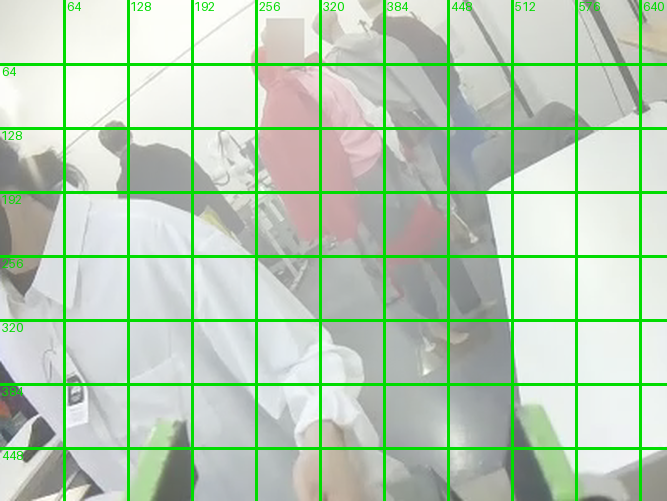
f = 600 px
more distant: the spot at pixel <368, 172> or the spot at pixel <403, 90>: The spot at pixel <403, 90>
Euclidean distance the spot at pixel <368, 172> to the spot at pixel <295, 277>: 2.4 m
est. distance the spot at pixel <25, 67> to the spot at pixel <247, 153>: 2.6 m
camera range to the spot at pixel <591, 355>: 0.8 m
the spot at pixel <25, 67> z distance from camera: 5.3 m
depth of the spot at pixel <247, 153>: 5.1 m
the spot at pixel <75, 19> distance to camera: 5.1 m
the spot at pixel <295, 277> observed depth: 4.7 m
